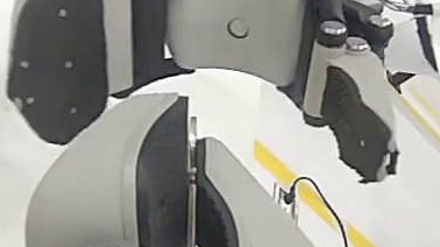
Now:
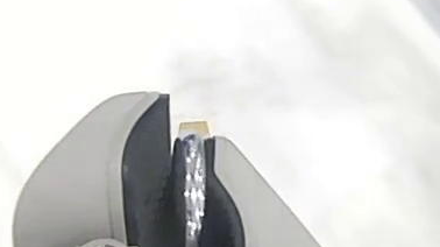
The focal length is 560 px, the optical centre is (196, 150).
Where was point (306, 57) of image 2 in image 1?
hidden
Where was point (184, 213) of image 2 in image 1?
moved
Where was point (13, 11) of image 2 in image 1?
out of view
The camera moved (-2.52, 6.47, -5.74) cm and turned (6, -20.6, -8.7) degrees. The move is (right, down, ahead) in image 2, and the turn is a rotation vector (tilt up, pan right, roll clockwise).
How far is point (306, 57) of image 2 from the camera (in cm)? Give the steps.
In image 1: hidden, so can't triangulate
Estimated depth ≈ 47.0 cm
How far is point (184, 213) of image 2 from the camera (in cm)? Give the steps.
In image 1: it moved, so can't triangulate
Estimated depth ≈ 10.9 cm
